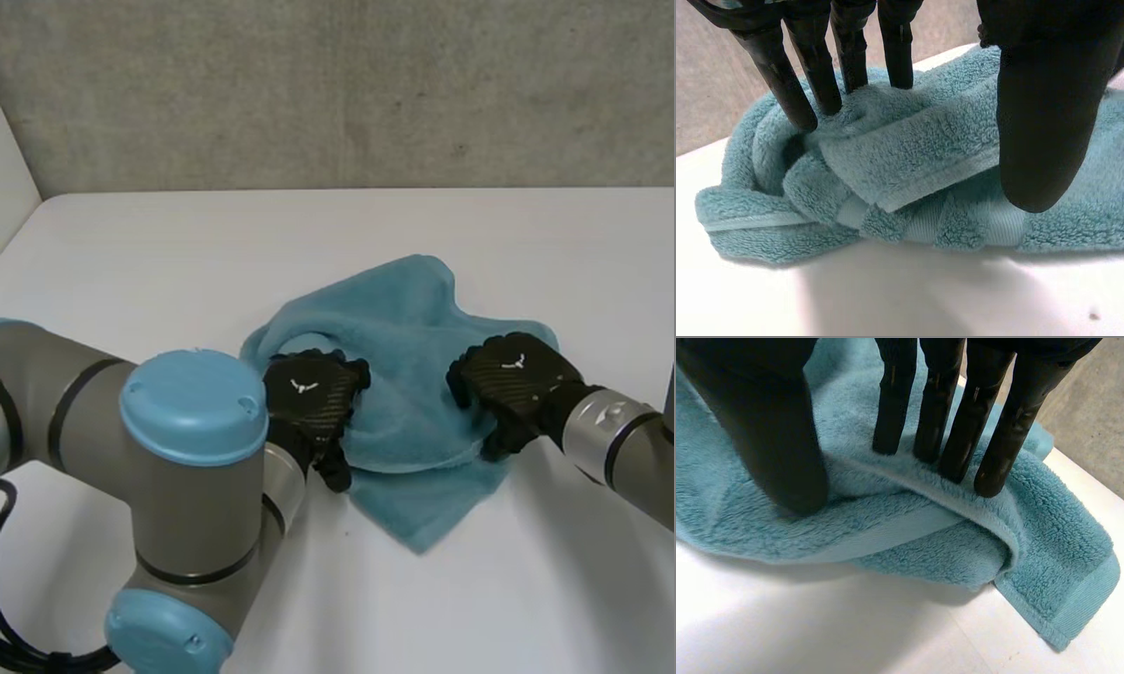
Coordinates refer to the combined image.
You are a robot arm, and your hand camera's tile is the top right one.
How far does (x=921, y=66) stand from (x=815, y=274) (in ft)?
2.133

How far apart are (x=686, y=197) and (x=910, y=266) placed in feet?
1.220

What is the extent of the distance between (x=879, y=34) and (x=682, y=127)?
0.508 metres

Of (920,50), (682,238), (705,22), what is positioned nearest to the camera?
(682,238)

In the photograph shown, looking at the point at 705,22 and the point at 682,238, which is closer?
the point at 682,238

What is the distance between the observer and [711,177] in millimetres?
460

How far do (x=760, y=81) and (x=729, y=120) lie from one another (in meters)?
0.109

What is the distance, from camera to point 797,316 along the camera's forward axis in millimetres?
263

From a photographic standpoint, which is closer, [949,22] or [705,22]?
[705,22]

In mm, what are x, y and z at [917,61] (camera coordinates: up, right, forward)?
(325, 49, 815)

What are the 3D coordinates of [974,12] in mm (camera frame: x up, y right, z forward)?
(513, 240, 884)

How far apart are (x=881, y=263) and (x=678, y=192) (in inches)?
14.36

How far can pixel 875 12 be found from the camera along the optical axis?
2.327ft

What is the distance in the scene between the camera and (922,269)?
11.55 inches

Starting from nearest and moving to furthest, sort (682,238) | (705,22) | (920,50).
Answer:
(682,238), (705,22), (920,50)

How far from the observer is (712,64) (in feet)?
1.812

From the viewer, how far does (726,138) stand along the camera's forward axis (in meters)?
0.588

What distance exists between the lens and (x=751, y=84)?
599 millimetres

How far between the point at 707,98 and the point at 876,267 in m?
0.522

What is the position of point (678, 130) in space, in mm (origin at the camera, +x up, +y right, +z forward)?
(79, -450, 551)

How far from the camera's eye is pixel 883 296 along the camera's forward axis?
0.273m

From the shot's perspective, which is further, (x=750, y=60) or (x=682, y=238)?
(x=750, y=60)

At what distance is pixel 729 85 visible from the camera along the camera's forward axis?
0.578 meters
